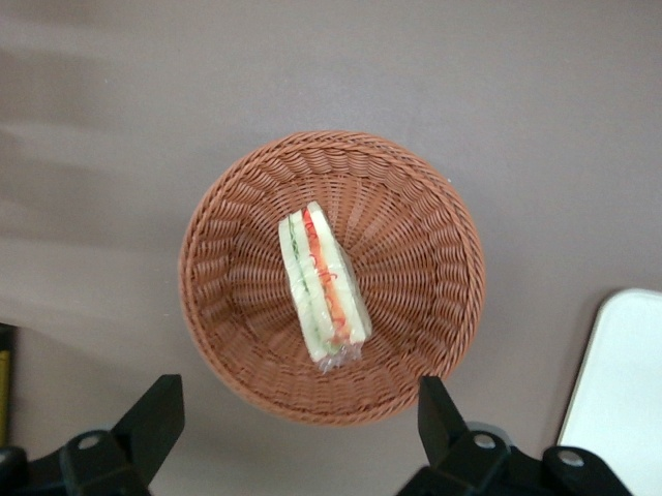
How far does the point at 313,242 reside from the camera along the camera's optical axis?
36.2cm

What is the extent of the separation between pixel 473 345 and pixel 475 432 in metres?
0.362

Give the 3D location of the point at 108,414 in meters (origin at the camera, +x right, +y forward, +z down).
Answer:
(-0.271, 0.478, 0.194)

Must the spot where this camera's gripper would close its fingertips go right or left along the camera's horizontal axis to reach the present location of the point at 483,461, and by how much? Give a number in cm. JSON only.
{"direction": "right", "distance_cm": 4.8}

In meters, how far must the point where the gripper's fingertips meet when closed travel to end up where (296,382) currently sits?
0.285

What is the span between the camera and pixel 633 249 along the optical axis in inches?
16.62

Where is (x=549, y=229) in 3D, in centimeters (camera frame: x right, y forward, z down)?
(22.8, 42.1, -2.5)

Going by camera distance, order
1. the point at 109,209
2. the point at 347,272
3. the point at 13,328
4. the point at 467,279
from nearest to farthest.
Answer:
the point at 347,272 < the point at 467,279 < the point at 109,209 < the point at 13,328

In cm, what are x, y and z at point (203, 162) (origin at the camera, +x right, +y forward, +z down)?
(-13.7, 42.0, -9.5)

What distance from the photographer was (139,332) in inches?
18.01

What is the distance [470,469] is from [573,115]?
417mm

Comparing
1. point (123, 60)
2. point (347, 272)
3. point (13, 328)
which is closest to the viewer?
point (347, 272)

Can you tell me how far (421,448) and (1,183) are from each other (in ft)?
1.827

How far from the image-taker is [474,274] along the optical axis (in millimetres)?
370

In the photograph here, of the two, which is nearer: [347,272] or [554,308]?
[347,272]

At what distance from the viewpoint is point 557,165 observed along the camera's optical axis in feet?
1.343

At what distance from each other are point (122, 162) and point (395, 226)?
0.969 ft

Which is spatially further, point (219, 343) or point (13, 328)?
point (13, 328)

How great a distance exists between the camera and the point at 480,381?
1.492 ft

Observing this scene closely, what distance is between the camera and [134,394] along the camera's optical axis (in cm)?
47.2

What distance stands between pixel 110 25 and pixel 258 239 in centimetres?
25.9

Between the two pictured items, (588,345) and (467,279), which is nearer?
(467,279)

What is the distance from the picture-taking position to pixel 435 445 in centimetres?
12.2

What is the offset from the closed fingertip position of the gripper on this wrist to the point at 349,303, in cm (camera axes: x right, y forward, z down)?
(2.5, 16.3, -1.2)

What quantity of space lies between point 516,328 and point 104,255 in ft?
1.518

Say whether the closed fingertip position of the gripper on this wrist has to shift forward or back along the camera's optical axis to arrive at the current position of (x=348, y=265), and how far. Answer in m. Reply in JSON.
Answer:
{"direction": "forward", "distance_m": 0.203}

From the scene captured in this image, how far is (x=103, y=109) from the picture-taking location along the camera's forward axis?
0.413 m
